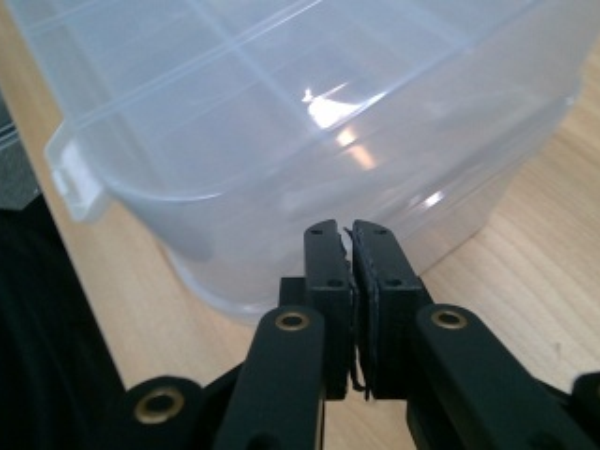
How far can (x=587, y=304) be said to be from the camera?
23.2 cm

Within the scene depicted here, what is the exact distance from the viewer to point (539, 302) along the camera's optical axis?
23.6cm

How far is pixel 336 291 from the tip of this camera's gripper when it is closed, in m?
0.036

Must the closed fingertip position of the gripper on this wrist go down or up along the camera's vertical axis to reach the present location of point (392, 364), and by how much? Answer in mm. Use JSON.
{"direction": "down", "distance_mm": 20}

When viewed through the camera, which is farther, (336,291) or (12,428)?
(12,428)

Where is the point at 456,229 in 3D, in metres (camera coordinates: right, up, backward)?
(0.092, -0.003, -0.237)

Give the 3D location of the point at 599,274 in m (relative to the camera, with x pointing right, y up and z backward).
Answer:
(0.179, -0.030, -0.238)

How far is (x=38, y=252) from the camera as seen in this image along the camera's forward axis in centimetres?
33.5

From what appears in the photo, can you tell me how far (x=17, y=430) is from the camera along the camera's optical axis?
0.806 ft

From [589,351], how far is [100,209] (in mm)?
282

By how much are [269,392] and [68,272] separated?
0.326 meters

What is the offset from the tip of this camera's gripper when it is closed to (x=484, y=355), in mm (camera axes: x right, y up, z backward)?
(15, -13, 53)

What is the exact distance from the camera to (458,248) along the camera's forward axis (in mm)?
259

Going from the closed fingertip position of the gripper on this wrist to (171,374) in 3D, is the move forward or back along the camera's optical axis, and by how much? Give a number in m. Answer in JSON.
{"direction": "forward", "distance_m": 0.136}

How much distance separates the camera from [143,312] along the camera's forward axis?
0.269 meters

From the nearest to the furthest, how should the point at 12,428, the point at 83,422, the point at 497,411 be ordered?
the point at 497,411 → the point at 12,428 → the point at 83,422

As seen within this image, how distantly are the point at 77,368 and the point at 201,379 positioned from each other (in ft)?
0.336

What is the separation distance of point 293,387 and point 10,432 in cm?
27.4

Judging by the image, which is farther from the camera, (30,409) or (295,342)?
(30,409)

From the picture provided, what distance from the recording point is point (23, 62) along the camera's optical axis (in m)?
0.409

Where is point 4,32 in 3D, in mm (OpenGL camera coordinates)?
(-312, 203, -435)

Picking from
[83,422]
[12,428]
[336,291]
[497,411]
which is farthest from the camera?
[83,422]

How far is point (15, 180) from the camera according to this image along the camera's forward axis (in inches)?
46.22

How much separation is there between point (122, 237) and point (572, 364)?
0.298 m

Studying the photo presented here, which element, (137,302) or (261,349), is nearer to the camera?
(261,349)

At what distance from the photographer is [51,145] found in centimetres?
25.5

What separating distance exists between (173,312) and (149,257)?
0.046 meters
